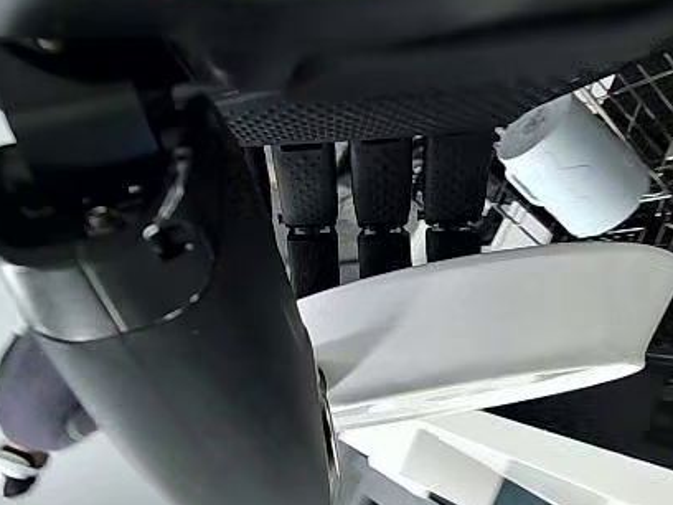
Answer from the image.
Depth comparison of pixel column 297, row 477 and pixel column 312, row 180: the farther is pixel column 312, row 180.
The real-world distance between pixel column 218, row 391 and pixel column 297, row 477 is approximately 1 inch.
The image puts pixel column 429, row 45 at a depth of 2 inches.
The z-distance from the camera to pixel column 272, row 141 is 5 inches.
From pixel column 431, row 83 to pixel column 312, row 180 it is 4 inches.
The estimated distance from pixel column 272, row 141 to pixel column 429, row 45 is 3 inches.
